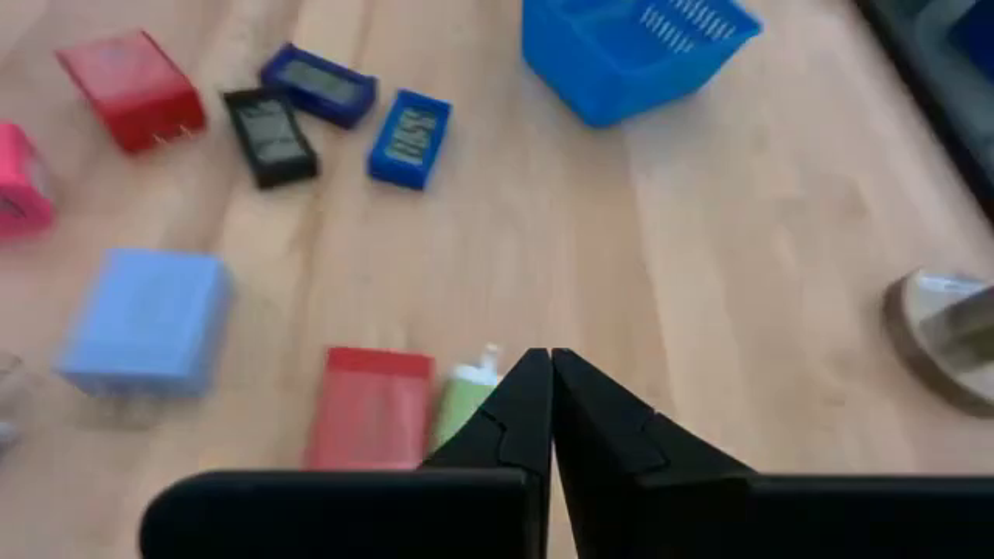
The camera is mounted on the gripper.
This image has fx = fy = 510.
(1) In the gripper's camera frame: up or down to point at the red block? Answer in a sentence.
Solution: From the wrist cam's viewpoint, getting the tool on the red block means going down.
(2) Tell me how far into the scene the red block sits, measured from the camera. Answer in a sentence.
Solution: Along the camera's viewing axis, the red block is 20 centimeters out.
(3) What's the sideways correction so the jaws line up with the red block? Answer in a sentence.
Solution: The horizontal offset in the image from the tool tip to the red block is 6 centimeters to the left.
